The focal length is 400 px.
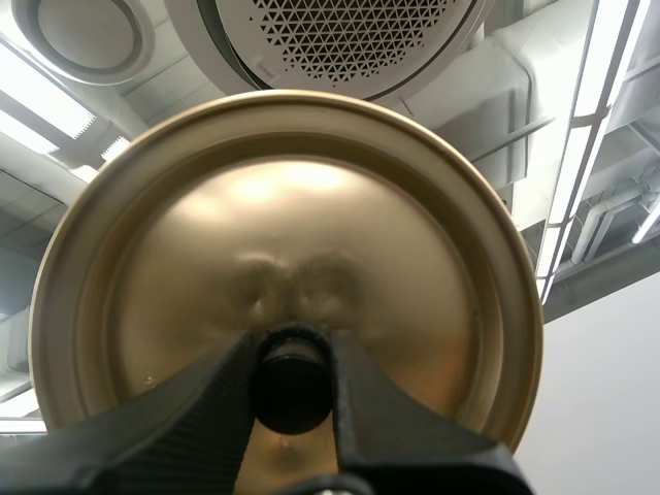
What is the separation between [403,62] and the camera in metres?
1.400

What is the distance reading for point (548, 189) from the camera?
3299mm

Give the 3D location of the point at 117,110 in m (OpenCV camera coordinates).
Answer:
(-1.039, -0.641, 1.874)

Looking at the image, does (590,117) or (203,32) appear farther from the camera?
(590,117)

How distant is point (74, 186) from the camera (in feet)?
7.937

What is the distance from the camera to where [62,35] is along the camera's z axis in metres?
1.139

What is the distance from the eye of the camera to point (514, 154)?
270.1 centimetres

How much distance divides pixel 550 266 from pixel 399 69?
3.813 meters

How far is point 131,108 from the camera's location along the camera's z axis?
80.73 inches

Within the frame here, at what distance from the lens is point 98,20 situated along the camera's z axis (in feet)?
3.723

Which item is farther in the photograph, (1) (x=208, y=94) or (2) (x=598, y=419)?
(1) (x=208, y=94)

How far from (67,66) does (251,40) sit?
566 mm

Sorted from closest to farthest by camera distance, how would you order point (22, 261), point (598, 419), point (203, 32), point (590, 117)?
point (598, 419) < point (203, 32) < point (590, 117) < point (22, 261)

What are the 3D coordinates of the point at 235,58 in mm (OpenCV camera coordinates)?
(-304, -563, 1190)

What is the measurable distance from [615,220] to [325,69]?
524.3cm

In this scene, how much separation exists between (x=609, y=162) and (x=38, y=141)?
4.991m

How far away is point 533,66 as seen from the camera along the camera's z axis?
7.275ft

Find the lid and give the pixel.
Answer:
(289, 238)
